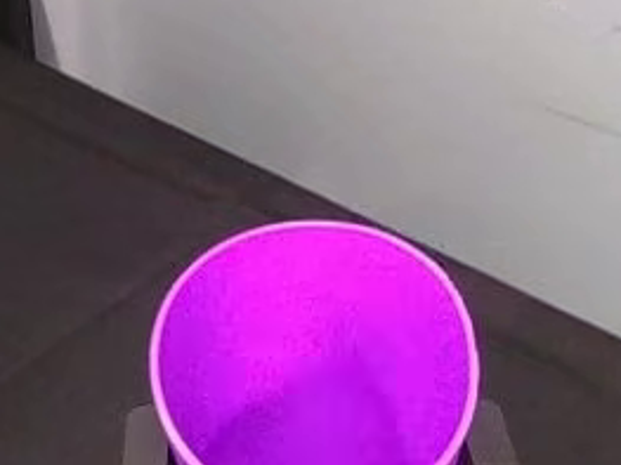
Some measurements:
the purple cup at 315,411 distance from lens ... 0.205 m
farther from lens, the spot at pixel 232,362 or the spot at pixel 57,126 ... the spot at pixel 57,126
distance from camera to the spot at pixel 76,442 ... 0.382 m
3D distance between the spot at pixel 232,362 and the purple cup at 315,411 ... 0.026 m
further back: the spot at pixel 83,119 or the spot at pixel 539,5 ... the spot at pixel 539,5
